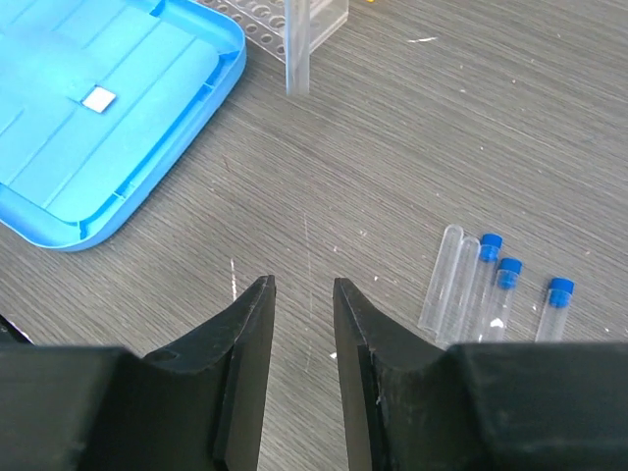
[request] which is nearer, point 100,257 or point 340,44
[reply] point 100,257
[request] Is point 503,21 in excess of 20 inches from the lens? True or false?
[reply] False.
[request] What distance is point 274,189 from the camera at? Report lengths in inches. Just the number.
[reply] 11
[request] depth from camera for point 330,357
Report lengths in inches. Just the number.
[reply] 10
